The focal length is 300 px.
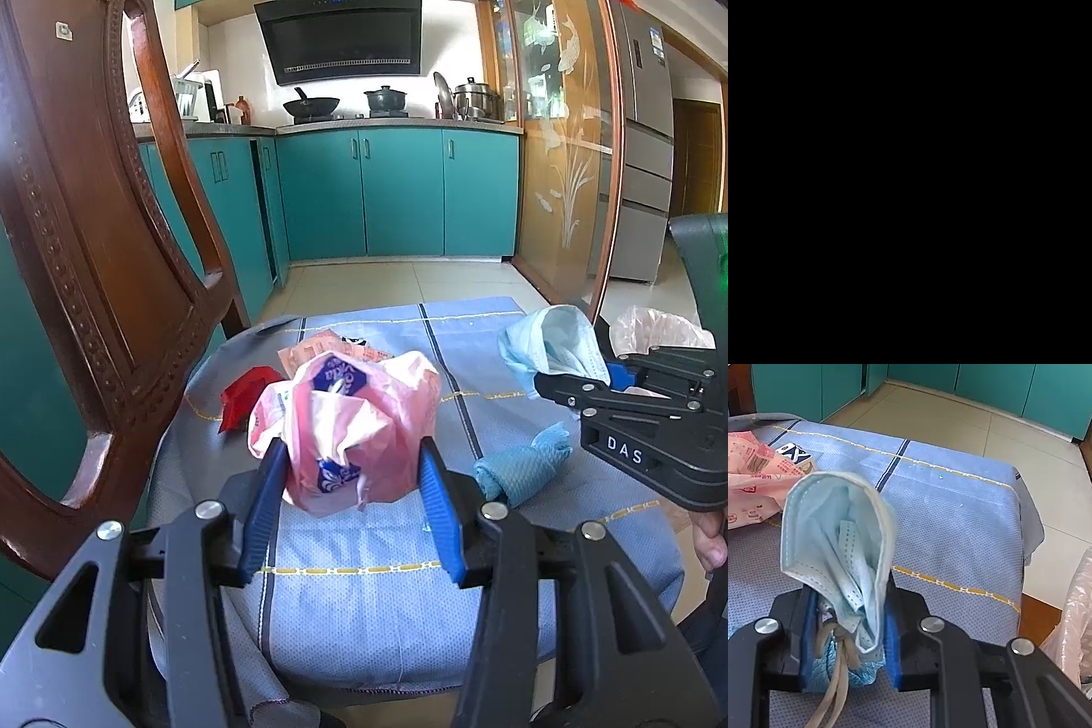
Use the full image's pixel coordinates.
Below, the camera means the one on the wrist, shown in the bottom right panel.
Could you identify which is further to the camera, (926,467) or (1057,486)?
(1057,486)

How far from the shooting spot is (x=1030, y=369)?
1335 mm

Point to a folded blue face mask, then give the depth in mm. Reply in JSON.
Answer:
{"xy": [840, 537], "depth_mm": 108}

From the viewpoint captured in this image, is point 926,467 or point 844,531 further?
point 926,467

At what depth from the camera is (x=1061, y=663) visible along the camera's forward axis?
0.153 meters

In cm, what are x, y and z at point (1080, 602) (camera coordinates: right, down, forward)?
(12.0, 4.4, 18.2)

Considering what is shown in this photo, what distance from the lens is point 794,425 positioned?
14.93 inches

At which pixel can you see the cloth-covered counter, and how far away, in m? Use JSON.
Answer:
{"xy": [951, 519], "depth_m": 0.292}

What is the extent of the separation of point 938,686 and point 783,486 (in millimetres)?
225

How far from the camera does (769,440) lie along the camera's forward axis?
34.8cm

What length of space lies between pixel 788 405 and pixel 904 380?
0.975 m

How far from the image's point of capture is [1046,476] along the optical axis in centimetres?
126.2

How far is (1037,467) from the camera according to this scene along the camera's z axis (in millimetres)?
1293

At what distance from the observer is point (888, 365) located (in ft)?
5.063

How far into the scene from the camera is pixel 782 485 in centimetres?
23.7

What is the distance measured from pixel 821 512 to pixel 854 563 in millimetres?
22

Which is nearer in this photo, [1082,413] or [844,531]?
[844,531]

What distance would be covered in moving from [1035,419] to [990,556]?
5.282ft

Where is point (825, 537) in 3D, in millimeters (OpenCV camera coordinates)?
(-31, -3, 107)
